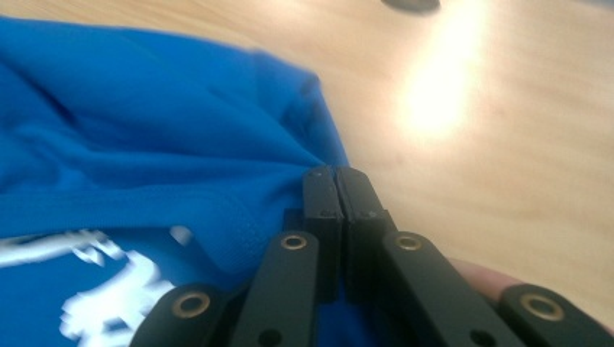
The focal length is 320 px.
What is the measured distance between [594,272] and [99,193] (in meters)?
0.195

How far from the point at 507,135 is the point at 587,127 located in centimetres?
5.2

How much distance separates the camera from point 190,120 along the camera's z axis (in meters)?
0.130

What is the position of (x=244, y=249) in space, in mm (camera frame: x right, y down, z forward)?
(-18, 22, 92)

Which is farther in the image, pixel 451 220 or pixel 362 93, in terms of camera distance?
pixel 362 93

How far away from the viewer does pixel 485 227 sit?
0.136m

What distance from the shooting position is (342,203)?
0.087 metres

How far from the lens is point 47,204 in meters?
0.103

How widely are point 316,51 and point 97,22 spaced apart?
13.8 cm

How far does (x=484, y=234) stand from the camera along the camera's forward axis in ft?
0.441

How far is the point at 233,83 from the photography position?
163mm

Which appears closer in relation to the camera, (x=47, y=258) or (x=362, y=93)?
(x=47, y=258)

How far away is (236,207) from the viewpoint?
10.3cm

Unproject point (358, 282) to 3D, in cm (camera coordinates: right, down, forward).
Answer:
(1.3, 2.7, 7.8)

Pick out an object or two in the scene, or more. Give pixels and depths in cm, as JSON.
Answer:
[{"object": "blue cloth", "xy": [145, 130], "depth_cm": 13.1}]

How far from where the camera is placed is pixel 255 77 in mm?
168

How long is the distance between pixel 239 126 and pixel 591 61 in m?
0.248

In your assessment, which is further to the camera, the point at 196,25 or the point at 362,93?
the point at 196,25
